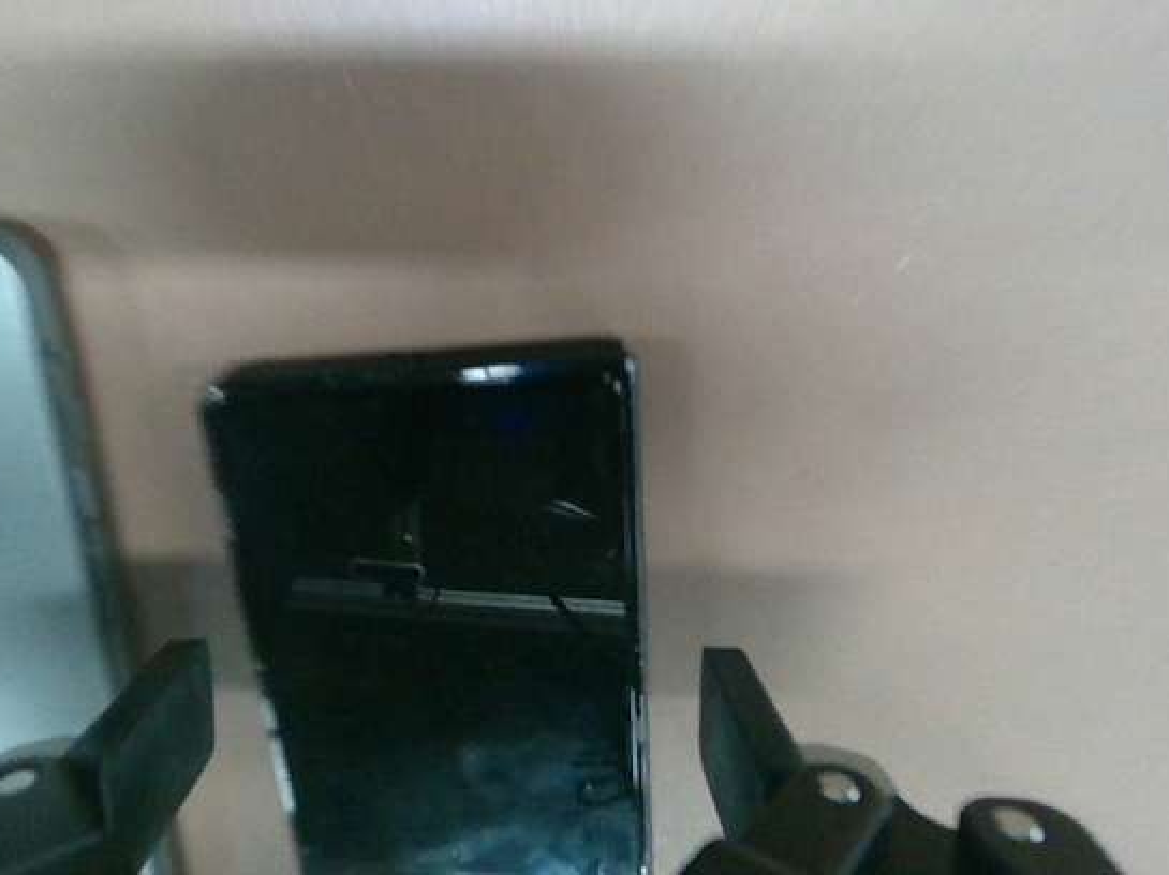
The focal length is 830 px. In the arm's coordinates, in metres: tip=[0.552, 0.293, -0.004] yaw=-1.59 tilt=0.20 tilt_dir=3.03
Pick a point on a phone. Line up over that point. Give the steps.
Phone: at (442, 595)
Spot straight below the gripper: (465, 665)
Gap right in the image ≈ -0.001 m
Gap up in the image ≈ 0.026 m
Image right, in the arm's axes = (cos(yaw), sin(yaw)) = (cos(-1.59), sin(-1.59)) = (-0.019, -1.000)
Image up, in the arm's axes = (-sin(yaw), cos(yaw)) = (1.000, -0.019)
Move = gap right · image right + gap up · image up = -0.001 · (-0.019, -1.000) + 0.026 · (1.000, -0.019) = (0.026, 0.001) m
Goal = tip + move = (0.552, 0.293) + (0.026, 0.001) = (0.578, 0.294) m
Distance to move = √(0.026² + 0.001²) = 0.026 m
Lined up to begin with (within 0.02 m)? 0.026 ≥ 0.02, so no
